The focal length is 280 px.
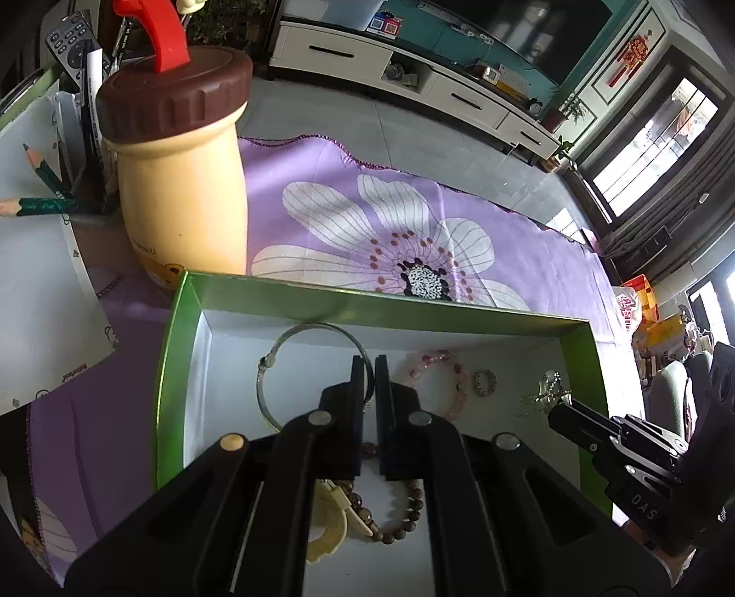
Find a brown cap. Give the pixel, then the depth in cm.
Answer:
(178, 99), 5.3 cm

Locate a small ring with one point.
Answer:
(486, 382)

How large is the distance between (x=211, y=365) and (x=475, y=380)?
0.599 ft

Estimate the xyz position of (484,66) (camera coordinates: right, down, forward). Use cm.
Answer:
(75.6, -146.0, 128.0)

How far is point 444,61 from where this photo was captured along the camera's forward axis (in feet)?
3.892

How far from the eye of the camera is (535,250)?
0.336 metres

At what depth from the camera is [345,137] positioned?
107.9 cm

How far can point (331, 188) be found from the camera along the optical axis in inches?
9.70

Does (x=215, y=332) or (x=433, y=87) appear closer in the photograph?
(x=215, y=332)

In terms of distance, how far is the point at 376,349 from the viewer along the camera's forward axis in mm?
181

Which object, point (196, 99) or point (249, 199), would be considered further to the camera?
point (249, 199)

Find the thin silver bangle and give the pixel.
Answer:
[285,340]

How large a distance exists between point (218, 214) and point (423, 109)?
1.731 metres

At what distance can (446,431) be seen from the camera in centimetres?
7.3

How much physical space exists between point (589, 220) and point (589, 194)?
0.258 m

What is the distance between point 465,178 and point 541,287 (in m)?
1.156

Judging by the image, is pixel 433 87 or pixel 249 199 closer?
pixel 249 199

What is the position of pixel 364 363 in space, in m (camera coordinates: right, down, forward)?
(-0.001, 0.031, 0.117)

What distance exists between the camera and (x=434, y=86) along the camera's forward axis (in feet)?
4.095

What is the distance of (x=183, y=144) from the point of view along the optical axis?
0.068m
